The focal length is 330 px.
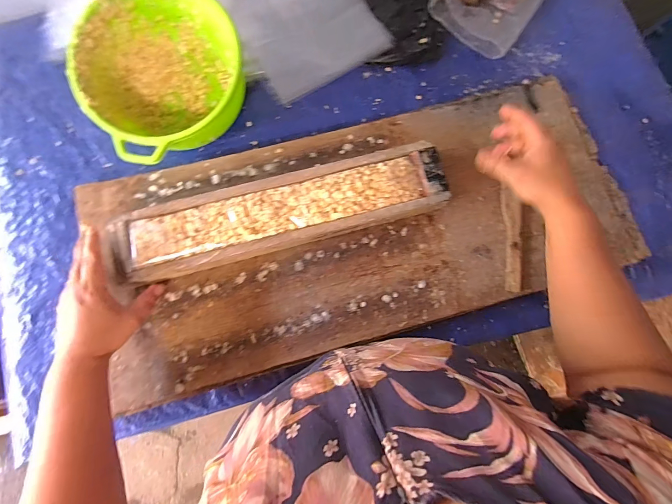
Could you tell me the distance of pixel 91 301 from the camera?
0.344m

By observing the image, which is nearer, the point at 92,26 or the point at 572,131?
the point at 92,26

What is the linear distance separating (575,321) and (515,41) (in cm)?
45.7

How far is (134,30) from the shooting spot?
0.460 meters

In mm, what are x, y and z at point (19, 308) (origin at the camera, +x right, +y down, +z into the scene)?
(-425, 76, 439)

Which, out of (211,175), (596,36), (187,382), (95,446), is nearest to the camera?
(95,446)

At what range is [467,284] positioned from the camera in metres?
0.435

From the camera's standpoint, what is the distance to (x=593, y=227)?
0.336m

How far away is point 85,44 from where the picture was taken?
41.2cm

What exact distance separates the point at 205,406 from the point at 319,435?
245 mm

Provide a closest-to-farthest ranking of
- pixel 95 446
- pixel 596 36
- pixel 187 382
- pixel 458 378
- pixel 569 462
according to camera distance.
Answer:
1. pixel 569 462
2. pixel 458 378
3. pixel 95 446
4. pixel 187 382
5. pixel 596 36

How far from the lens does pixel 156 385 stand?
0.402m

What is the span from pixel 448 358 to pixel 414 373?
3.6cm

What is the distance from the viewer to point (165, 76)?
1.613ft

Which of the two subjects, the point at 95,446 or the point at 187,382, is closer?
the point at 95,446

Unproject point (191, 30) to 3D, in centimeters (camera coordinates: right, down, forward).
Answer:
(-21.0, -32.3, 47.7)

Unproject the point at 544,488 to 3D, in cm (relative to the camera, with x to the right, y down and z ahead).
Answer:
(11.7, 13.2, 18.3)

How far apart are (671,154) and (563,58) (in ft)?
0.722

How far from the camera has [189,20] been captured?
1.530 feet

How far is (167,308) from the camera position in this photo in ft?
1.387

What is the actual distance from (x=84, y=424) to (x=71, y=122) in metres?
0.426

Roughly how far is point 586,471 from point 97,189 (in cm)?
56.8

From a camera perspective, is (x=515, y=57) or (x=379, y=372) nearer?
(x=379, y=372)
